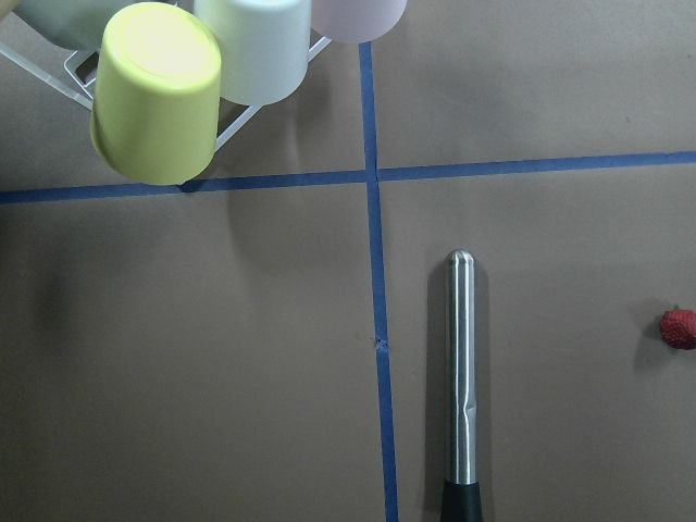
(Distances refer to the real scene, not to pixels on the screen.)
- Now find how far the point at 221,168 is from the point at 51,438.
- 25 cm
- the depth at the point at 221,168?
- 40 cm
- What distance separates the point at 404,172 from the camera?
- 40 cm
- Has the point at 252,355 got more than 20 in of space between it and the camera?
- no
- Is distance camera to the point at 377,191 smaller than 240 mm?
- no
